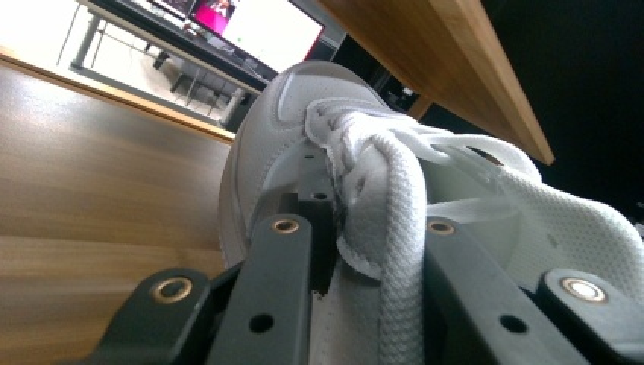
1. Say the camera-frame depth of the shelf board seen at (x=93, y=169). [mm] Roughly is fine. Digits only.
201
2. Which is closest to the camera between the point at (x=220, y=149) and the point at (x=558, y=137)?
point at (x=220, y=149)
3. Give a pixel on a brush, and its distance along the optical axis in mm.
not visible
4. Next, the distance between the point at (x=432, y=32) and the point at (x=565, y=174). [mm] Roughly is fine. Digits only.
1134
